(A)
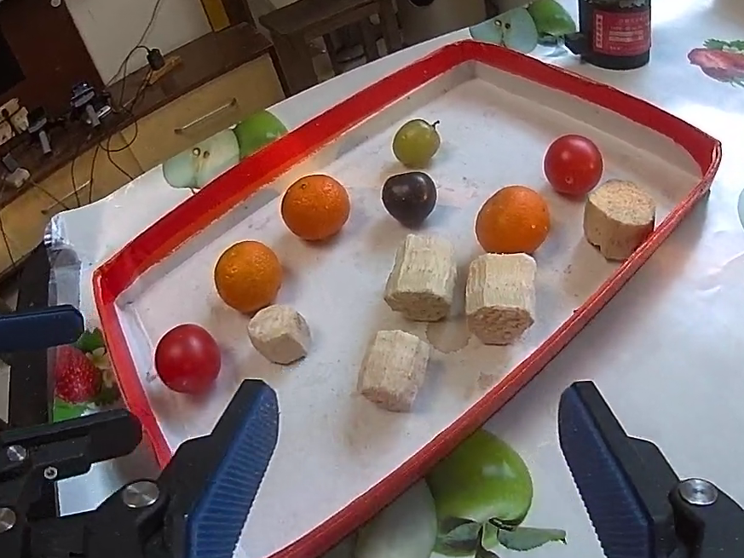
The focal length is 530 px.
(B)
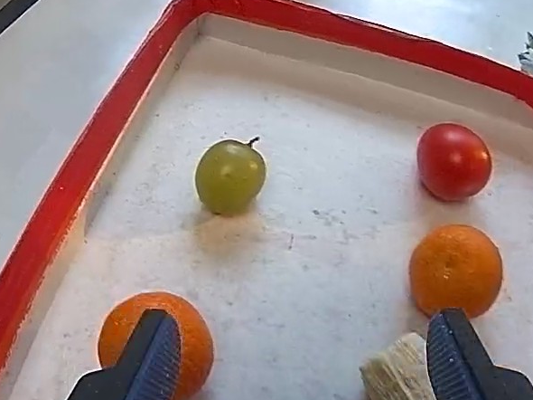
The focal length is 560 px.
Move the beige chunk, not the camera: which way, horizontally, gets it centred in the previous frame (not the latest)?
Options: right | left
left
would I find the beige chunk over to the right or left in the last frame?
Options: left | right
right
